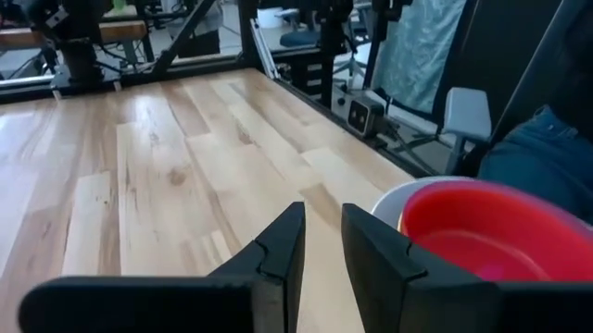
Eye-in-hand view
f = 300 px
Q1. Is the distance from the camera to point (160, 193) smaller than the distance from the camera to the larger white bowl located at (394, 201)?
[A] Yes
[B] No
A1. [B] No

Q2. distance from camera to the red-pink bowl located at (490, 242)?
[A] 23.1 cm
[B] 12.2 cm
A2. [A] 23.1 cm

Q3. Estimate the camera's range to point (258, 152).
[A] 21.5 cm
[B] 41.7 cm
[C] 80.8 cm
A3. [B] 41.7 cm

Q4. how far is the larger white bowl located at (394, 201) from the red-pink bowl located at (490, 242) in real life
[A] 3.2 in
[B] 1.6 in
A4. [A] 3.2 in

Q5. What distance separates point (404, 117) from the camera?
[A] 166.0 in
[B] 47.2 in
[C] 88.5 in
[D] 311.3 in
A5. [C] 88.5 in

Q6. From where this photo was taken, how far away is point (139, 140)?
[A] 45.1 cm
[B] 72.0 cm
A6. [A] 45.1 cm

